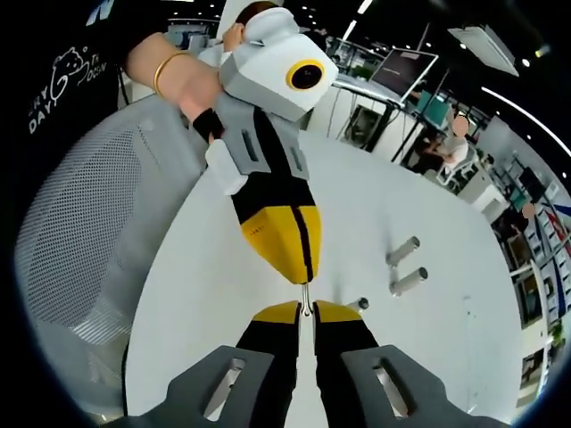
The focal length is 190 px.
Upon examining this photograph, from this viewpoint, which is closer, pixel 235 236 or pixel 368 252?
pixel 235 236

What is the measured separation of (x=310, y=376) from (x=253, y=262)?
0.522ft

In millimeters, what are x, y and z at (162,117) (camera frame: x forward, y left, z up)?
(203, 204, 153)

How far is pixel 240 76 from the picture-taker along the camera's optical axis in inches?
3.50

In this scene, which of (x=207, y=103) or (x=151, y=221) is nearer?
(x=207, y=103)

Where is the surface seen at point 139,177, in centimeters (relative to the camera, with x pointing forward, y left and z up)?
(20.3, 23.3, 5.9)

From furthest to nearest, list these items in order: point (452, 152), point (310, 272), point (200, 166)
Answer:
point (452, 152), point (200, 166), point (310, 272)

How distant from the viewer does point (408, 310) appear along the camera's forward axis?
0.23 metres

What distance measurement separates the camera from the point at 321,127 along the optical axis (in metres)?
1.92

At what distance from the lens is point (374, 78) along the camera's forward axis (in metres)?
0.62

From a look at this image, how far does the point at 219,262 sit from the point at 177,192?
15.7 centimetres

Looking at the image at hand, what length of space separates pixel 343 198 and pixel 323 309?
284mm

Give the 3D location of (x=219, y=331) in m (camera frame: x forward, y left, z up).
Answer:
(0.168, 0.086, -0.124)

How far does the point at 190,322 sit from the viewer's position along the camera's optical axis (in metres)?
0.16

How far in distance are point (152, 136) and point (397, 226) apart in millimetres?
467

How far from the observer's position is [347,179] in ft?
1.32

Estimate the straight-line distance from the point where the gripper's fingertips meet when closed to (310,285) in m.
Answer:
0.11

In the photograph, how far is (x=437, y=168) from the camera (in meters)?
1.73

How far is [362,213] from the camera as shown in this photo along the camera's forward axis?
0.34m

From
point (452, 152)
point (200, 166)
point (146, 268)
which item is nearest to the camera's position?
point (146, 268)

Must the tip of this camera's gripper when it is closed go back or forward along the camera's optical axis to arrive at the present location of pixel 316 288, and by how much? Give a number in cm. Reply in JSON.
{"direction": "forward", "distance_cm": 10.5}

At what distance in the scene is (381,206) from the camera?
1.232ft

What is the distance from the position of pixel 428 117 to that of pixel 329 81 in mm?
1796

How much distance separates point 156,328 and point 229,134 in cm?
21.7

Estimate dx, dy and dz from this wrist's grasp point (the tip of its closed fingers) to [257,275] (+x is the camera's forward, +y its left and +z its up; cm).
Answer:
(9.8, 5.3, -0.9)

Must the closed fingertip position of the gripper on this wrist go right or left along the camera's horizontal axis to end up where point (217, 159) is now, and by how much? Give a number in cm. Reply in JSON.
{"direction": "left", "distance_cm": 5.0}

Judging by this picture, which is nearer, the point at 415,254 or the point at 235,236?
the point at 235,236
